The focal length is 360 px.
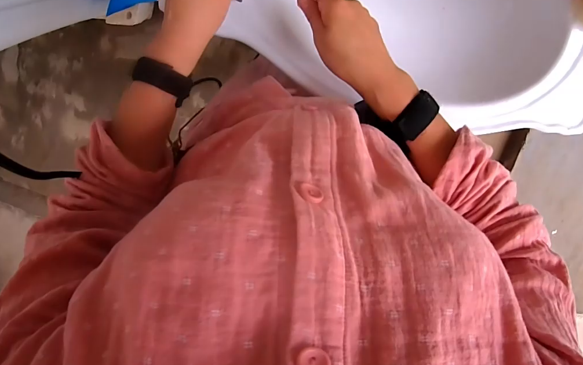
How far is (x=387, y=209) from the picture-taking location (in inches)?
7.76

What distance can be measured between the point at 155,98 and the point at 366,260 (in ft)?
0.79

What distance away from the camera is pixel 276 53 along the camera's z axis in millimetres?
392

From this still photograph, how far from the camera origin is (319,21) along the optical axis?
31.4cm

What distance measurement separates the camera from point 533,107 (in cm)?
39.4

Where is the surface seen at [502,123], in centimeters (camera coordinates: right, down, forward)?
(28.4, -7.8, 41.4)

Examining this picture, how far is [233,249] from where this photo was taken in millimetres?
168

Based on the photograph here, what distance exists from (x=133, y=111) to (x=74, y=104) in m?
1.23

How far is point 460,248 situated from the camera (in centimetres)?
17.9

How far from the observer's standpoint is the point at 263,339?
14.8 cm

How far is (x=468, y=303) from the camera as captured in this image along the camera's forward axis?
0.528ft

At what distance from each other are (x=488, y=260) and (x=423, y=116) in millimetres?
154

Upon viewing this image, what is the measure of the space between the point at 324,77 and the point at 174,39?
7.31 inches

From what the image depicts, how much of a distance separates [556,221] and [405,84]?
4.725 ft

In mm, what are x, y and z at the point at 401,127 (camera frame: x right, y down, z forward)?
(94, -47, 295)

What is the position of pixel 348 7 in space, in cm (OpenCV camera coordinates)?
(5.2, -16.1, 29.8)

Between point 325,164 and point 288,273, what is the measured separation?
0.08 m

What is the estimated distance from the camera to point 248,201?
7.32 inches
